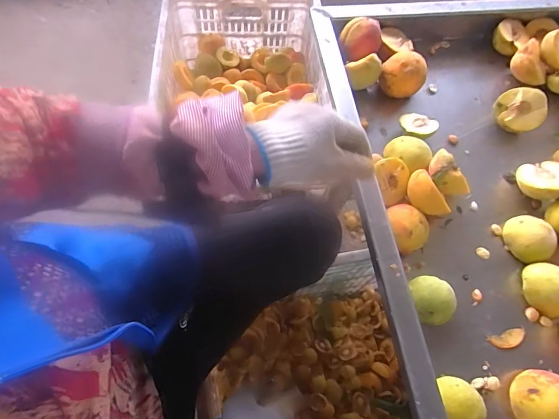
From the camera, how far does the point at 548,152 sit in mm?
548

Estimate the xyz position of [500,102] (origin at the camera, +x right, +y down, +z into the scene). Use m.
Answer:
(0.313, -0.152, 0.540)

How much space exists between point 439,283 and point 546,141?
1.014 ft

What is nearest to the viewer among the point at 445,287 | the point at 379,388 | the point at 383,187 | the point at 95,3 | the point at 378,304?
the point at 445,287

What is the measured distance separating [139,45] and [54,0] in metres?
0.38

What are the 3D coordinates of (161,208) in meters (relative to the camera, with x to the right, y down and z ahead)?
(-0.114, -0.001, 0.345)

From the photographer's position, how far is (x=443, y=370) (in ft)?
1.31

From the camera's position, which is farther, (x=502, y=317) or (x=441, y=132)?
(x=441, y=132)

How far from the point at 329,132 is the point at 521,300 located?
0.32 metres

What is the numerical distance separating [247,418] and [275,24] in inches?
34.47

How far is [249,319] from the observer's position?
0.43 meters

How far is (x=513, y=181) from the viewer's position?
1.707 ft

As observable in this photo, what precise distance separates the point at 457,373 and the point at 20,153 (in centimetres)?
45.2

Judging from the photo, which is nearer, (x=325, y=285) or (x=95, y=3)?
(x=325, y=285)

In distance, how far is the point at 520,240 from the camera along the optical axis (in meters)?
0.46

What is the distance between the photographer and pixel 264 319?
25.67 inches

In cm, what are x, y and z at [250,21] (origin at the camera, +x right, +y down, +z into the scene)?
(-7.3, -46.7, 91.0)

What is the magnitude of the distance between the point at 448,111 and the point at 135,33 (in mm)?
1041

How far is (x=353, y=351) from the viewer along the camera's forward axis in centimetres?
70.3

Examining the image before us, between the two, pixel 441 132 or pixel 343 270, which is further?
pixel 343 270

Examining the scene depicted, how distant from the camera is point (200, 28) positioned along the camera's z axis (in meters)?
0.91

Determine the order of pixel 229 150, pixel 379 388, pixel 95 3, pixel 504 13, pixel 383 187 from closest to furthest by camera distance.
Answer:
pixel 229 150 < pixel 383 187 < pixel 504 13 < pixel 379 388 < pixel 95 3

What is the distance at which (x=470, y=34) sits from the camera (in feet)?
2.03
